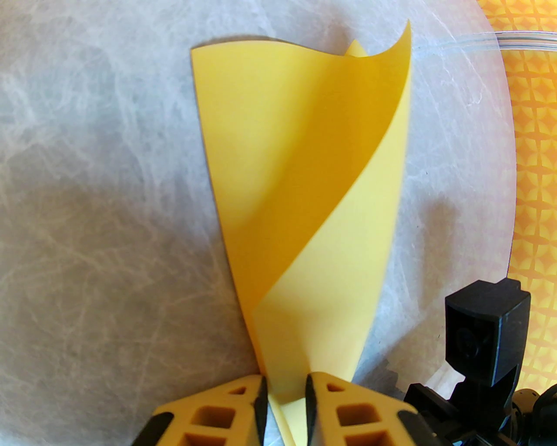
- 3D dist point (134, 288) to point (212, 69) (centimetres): 5.9
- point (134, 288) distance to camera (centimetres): 6.4
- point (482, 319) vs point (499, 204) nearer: point (482, 319)
